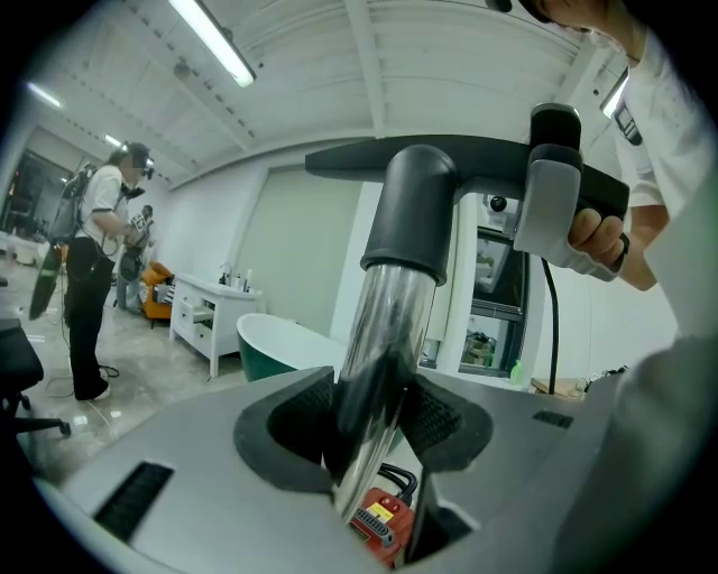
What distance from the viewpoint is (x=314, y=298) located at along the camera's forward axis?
1694mm

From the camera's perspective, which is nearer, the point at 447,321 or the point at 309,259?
the point at 447,321

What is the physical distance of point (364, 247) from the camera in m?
1.492

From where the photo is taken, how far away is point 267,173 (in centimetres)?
210.1

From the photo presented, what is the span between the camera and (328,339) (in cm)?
136.8

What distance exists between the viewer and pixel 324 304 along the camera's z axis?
166.8 cm

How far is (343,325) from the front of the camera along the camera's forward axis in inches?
56.36

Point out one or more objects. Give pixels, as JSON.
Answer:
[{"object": "dark grey plastic elbow", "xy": [415, 213]}, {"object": "small yellow label", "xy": [386, 512]}, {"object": "wand", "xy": [381, 360]}]

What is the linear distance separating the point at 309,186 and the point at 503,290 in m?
2.532

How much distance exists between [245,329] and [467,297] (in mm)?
1596

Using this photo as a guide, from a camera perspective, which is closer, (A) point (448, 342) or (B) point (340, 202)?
(A) point (448, 342)

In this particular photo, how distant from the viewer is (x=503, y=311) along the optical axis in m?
1.397

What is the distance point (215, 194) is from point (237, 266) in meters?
1.490

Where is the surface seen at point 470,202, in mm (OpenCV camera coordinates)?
(1007, -760, 1325)

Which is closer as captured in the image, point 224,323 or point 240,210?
point 224,323

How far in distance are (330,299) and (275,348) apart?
70.4cm

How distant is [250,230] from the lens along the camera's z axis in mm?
2002

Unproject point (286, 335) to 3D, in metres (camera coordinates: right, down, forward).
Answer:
(-0.601, 0.415, 1.260)
